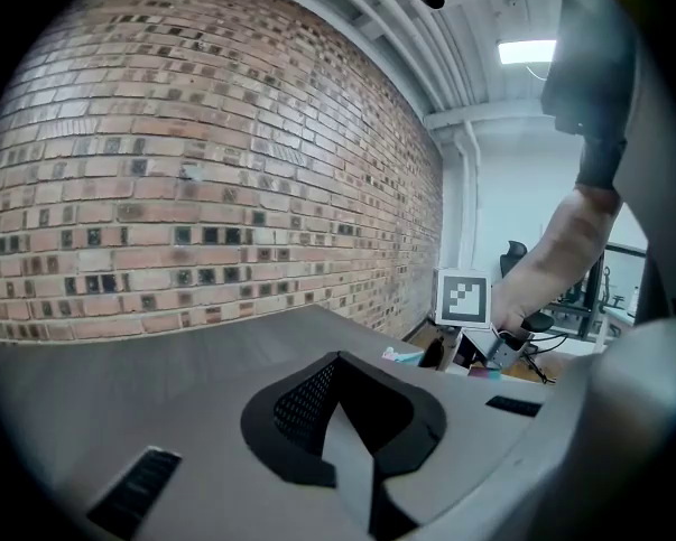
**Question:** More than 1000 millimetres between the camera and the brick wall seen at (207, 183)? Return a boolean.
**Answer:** false

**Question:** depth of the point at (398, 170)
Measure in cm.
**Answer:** Roughly 114.1 centimetres.

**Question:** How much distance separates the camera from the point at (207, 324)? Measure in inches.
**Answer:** Roughly 17.4 inches.

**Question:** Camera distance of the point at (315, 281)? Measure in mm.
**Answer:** Close to 740 millimetres.

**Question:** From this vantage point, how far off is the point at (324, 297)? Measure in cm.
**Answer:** I'd estimate 79.4 centimetres.

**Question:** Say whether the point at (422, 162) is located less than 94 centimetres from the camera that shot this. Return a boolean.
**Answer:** false

